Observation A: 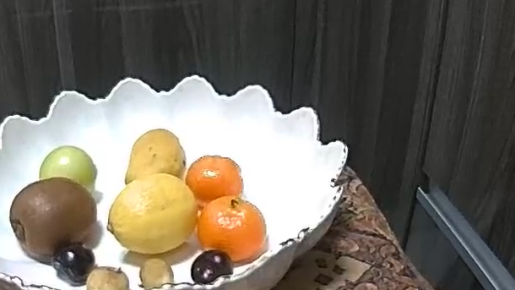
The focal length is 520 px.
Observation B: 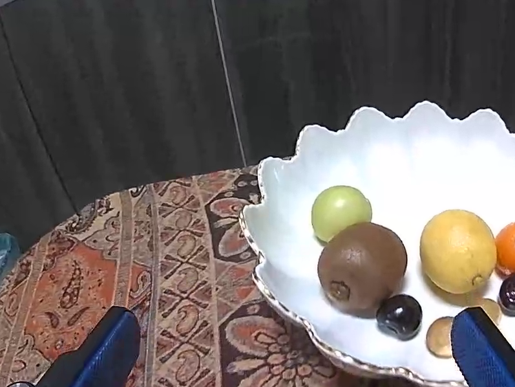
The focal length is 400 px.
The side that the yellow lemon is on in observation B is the right.
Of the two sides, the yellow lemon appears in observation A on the left.
